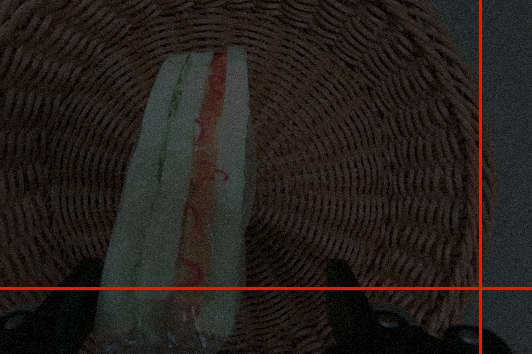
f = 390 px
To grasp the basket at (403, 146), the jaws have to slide right.
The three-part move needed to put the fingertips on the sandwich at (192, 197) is 0.009 metres to the left, 0.034 metres up and 0.011 metres back.
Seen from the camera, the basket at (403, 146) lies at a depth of 0.233 metres.
